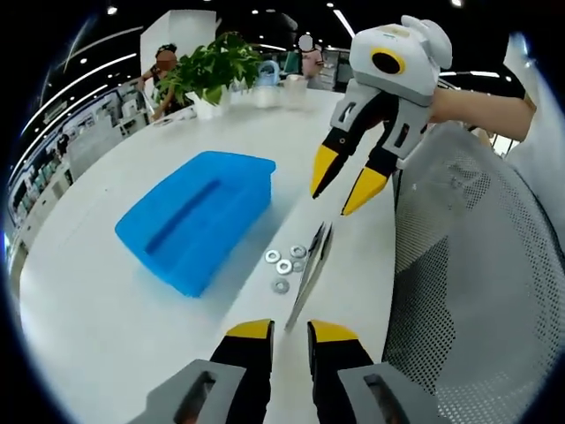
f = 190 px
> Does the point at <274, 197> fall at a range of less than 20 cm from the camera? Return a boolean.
false
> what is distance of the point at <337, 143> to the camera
The point at <337, 143> has a depth from the camera of 15.3 cm.
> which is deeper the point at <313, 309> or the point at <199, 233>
Depth comparison of the point at <313, 309> and the point at <199, 233>: the farther is the point at <199, 233>.
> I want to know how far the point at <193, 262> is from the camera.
From the lens, the point at <193, 262> is about 13.0 cm away.
